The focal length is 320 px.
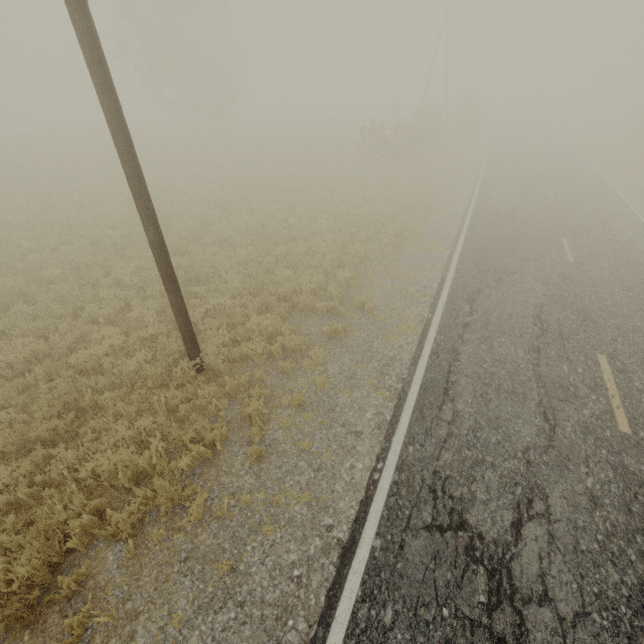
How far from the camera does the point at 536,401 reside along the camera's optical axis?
6.31 m

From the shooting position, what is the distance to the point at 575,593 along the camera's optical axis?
13.0 ft

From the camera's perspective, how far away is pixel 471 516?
4703 millimetres

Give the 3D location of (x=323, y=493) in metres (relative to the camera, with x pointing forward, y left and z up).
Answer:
(5.18, -0.02, -2.76)

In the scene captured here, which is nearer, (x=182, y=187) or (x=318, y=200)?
(x=318, y=200)

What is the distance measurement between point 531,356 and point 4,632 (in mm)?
9778

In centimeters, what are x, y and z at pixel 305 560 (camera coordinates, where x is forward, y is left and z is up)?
(446, 23, -331)

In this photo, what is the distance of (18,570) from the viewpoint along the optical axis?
12.9 ft

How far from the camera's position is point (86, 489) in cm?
542

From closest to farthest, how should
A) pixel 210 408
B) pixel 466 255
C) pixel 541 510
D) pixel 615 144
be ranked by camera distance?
pixel 541 510, pixel 210 408, pixel 466 255, pixel 615 144

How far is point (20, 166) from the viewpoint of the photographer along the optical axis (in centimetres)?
2188

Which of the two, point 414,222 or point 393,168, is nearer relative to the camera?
point 414,222

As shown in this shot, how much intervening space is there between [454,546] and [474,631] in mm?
847

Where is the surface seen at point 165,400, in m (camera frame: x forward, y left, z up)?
(6.89, 3.35, -1.69)

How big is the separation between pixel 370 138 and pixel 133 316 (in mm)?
20005

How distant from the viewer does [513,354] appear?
741 cm

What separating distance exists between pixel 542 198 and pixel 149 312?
19.1 m

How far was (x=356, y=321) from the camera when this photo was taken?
8812mm

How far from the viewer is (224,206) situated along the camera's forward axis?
15.7 metres

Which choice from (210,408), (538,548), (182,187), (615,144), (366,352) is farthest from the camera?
(615,144)

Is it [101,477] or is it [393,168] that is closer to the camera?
[101,477]
